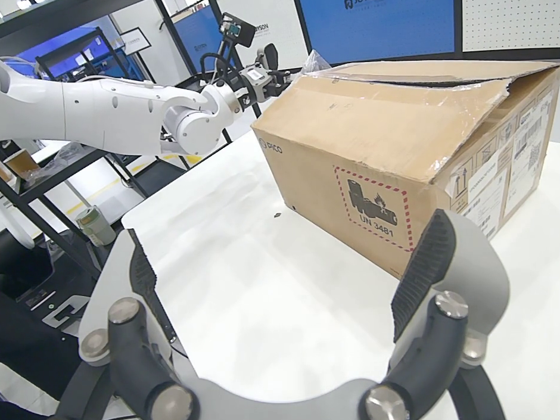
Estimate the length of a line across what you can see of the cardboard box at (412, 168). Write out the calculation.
True size ≈ 36.1 cm
Edges: (271, 170), (541, 167)
Size in the image = √((541 − 271)² + (170 − 167)²) = 270 px
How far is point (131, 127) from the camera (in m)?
0.457
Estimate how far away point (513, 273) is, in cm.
30.2
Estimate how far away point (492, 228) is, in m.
0.327
